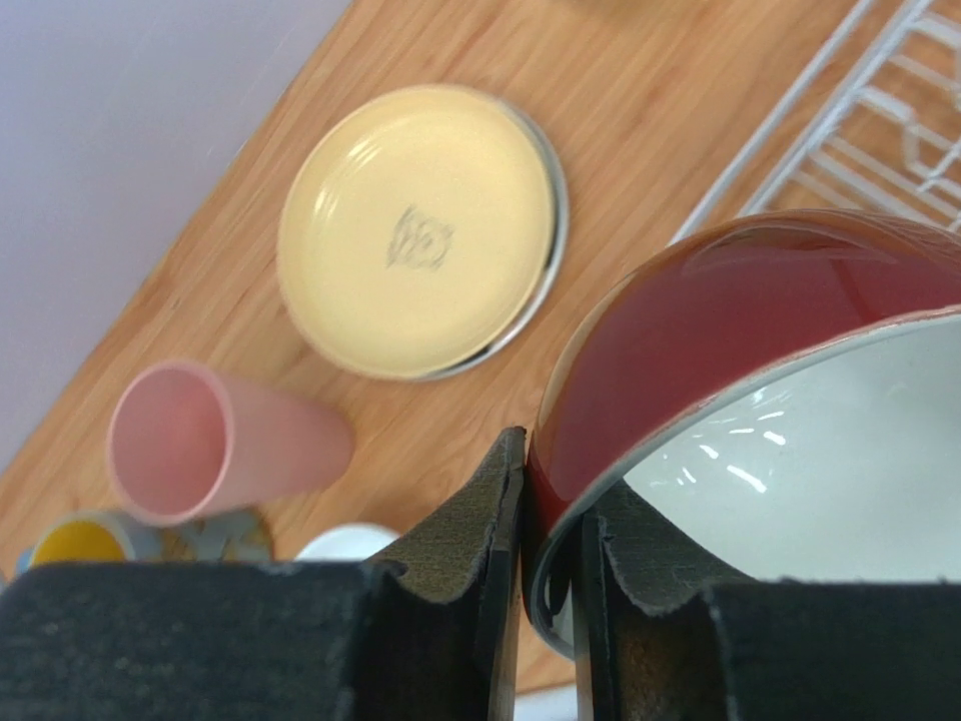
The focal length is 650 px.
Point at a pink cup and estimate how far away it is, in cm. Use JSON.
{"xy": [190, 457], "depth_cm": 40.2}
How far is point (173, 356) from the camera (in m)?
0.522
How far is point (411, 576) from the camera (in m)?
0.070
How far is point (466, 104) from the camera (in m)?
0.436
